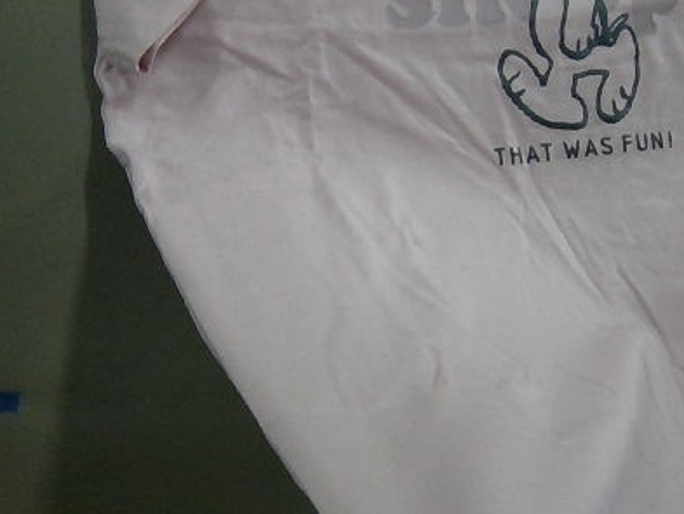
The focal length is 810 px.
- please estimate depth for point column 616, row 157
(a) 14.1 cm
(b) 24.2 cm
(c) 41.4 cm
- c
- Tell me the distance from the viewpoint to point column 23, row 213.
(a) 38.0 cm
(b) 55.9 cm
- a
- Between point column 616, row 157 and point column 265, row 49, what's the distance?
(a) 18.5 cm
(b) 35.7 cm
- a
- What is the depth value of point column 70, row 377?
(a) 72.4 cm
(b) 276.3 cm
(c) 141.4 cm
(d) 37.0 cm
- d
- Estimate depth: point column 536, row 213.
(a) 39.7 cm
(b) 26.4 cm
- a
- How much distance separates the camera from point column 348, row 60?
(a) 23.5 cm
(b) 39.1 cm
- b
